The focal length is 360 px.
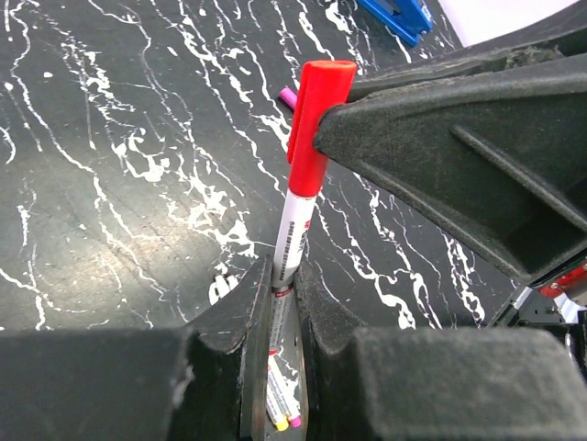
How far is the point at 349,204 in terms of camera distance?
0.371m

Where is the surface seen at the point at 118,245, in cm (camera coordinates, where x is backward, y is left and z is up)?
(-26.0, 12.2, -1.7)

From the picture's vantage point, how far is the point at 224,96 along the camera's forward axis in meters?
0.332

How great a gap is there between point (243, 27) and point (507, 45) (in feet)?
1.049

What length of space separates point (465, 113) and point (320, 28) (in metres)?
0.380

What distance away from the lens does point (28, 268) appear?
0.759 ft

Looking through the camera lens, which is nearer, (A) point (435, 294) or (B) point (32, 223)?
(B) point (32, 223)

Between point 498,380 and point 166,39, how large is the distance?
0.360m

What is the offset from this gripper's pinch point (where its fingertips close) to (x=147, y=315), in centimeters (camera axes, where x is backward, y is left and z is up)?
(-10.8, 9.9, -4.8)

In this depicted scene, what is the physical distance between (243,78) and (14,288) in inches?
10.01

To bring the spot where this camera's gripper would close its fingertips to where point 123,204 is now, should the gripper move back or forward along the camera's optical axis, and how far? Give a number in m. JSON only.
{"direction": "forward", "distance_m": 0.119}

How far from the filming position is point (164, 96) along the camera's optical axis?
0.999 feet

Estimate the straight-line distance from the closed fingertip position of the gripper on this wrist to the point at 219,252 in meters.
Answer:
0.155

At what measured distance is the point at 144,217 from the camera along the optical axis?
273 millimetres

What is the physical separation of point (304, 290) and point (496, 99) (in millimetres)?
71

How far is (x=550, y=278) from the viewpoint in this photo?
10.7 centimetres

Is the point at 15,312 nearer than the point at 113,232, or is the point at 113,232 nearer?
the point at 15,312

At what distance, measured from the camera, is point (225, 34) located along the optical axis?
13.77 inches

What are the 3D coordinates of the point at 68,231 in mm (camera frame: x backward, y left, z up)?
(-247, 151, -6)

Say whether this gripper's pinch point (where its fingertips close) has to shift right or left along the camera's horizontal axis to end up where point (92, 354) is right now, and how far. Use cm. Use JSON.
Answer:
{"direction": "left", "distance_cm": 1.6}

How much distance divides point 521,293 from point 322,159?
485 millimetres

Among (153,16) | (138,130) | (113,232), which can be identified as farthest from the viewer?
(153,16)

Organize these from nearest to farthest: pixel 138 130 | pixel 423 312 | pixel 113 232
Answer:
pixel 113 232
pixel 138 130
pixel 423 312

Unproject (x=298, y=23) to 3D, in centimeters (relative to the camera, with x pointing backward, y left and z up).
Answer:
(-40.1, -1.3, 22.3)

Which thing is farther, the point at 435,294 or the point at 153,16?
the point at 435,294

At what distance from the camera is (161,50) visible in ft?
1.029

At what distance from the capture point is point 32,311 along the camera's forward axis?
22.7 cm
